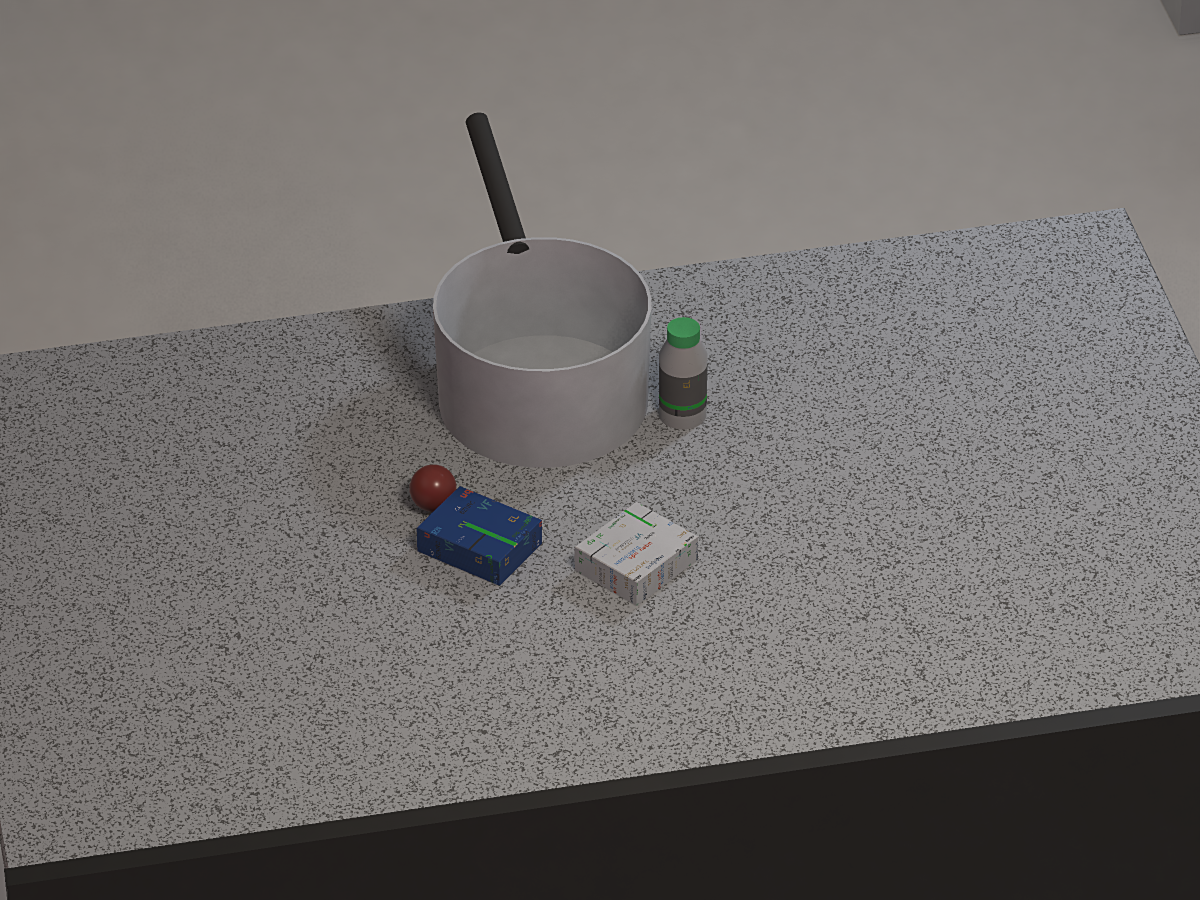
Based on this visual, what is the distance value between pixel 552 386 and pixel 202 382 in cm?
36.5

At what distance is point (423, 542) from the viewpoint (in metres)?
4.680

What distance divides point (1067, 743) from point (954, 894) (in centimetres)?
17.8

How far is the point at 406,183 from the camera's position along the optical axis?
243.17 inches

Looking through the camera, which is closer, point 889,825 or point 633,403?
point 889,825

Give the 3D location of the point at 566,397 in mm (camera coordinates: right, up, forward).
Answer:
(-30, 47, 4731)

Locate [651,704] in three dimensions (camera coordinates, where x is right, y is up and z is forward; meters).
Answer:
(0.045, -0.220, 4.534)

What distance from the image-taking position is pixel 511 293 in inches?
192.56

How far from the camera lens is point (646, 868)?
14.018 feet

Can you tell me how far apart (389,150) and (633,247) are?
0.347m

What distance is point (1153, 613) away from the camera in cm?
462.4

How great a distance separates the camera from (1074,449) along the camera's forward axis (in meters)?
4.801

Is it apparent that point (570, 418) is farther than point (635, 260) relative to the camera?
No

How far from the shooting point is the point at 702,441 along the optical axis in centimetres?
481.1

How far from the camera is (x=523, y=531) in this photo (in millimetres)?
4668

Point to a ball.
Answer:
[431, 486]

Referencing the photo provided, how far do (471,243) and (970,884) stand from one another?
1.881m

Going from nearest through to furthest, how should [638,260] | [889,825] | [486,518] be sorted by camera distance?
1. [889,825]
2. [486,518]
3. [638,260]
